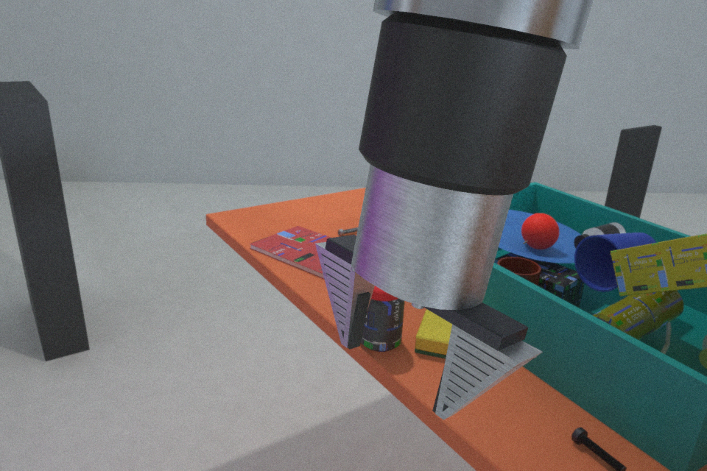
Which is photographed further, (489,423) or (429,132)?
(489,423)

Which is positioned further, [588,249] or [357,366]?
[357,366]

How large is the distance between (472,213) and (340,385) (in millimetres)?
1864

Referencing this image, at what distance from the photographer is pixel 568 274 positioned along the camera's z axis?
913mm

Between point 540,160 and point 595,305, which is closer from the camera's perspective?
point 595,305

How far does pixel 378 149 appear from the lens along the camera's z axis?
7.58 inches

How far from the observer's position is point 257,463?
1627 millimetres

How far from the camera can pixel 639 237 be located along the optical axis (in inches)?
34.90

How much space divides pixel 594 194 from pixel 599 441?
12.892 feet

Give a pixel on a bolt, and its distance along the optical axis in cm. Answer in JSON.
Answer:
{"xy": [605, 455], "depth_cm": 61.2}

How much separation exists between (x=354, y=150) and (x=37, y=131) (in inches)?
99.69

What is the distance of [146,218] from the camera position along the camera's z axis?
134.59 inches

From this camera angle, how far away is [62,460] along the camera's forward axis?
5.285 feet

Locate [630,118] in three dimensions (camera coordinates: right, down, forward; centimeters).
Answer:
(203.6, -85.9, 408.9)

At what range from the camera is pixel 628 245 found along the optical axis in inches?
33.57

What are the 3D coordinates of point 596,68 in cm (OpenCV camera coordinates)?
(172.6, -118.3, 394.0)

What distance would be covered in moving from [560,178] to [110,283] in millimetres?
3242

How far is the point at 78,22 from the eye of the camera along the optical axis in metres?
3.664
